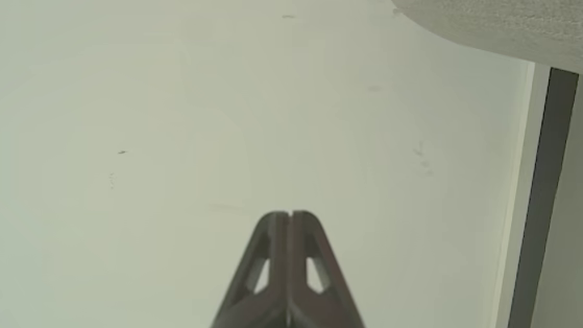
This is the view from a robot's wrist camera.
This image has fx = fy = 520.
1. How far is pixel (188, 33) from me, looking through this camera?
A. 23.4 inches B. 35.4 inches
A
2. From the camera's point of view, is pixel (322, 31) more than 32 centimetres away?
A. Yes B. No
A
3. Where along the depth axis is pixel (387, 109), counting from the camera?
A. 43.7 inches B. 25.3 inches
B
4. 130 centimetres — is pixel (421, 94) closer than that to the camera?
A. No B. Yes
B
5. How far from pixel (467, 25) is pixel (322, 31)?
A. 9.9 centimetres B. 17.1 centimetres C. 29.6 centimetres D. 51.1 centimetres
C
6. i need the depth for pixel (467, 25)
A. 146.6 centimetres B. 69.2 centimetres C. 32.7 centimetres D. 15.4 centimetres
C
